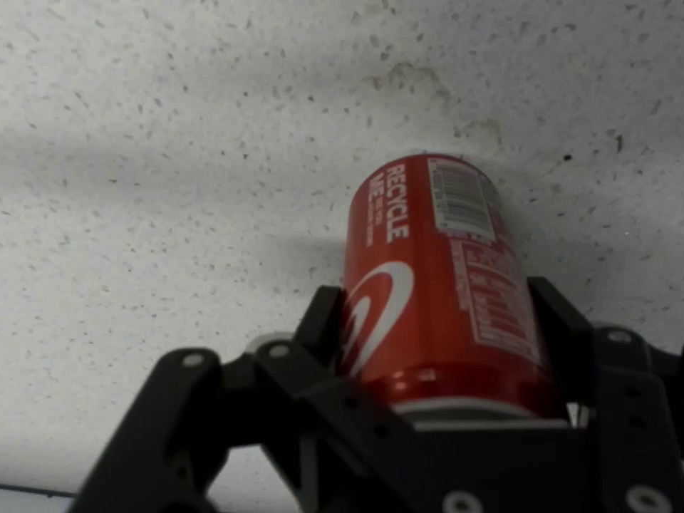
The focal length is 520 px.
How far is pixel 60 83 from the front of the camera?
0.186m

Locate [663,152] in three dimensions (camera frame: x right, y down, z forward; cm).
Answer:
(11.0, -3.5, 17.9)

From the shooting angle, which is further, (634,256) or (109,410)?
(109,410)

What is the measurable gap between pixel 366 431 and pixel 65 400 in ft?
0.982

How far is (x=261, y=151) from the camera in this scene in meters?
0.195

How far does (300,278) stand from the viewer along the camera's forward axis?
0.770 feet

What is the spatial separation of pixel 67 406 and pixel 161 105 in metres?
0.228

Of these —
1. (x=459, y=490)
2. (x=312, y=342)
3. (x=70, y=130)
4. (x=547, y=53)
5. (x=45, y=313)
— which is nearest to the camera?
(x=459, y=490)

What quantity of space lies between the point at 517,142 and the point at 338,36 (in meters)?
0.071

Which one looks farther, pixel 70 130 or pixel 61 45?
pixel 70 130

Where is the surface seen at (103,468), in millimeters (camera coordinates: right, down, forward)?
(-39, 35, 85)

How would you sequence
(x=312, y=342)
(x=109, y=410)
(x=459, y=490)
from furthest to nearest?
1. (x=109, y=410)
2. (x=312, y=342)
3. (x=459, y=490)

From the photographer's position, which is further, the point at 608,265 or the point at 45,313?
the point at 45,313

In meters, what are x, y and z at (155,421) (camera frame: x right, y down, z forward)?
(-0.034, 0.030, 0.096)

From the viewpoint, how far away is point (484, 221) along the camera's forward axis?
0.156 m

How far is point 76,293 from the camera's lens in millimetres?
256

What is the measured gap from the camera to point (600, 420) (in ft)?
0.283

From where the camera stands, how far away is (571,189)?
192 millimetres

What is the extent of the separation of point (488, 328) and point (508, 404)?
0.060 ft

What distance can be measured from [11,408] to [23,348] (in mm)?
72

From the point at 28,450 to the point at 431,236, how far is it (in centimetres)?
35.9

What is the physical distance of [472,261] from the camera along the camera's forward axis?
14.1 cm

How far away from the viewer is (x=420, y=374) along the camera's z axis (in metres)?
0.117
